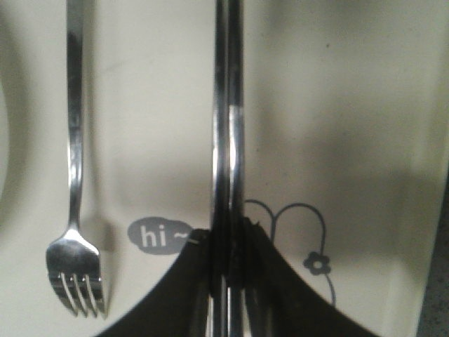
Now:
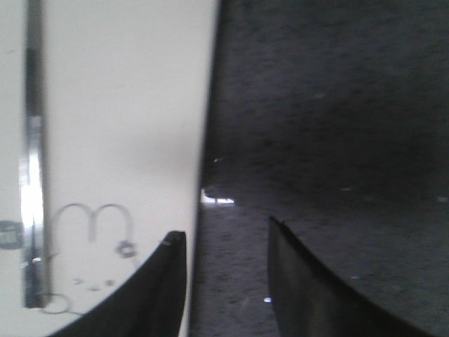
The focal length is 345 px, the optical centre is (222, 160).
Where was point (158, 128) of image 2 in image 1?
[378, 105]
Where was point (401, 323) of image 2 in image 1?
on the gripper
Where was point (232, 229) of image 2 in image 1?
out of view
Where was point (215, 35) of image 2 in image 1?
out of view
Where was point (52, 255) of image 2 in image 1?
hidden
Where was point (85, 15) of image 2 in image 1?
out of view
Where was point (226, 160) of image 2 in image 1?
out of view
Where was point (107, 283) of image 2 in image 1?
hidden
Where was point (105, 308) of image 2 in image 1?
on the gripper
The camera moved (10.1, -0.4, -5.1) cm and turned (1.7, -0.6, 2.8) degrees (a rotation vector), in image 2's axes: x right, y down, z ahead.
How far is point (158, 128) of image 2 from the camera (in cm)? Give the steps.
In image 1: (378, 105)
Lens distortion: small
Corrected for the turn = (378, 105) rotated by (-1.7, 0.6, -2.8) degrees = (379, 108)
Disparity in x = 379 − 158 = 221 px
Pixels from centre = 379 − 222 = 157 px
Depth = (focal length × move right − pixels from centre × move ahead) / disparity = (345 × 10.1 − 157 × (-5.1)) / 221 = (3484.5 − (-800.7)) / 221 = 4285.2 / 221 = 19.4 cm
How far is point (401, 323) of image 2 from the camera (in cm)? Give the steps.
In image 1: it moves with the camera, so can't triangulate
Depth by eye ≈ 6.4 cm
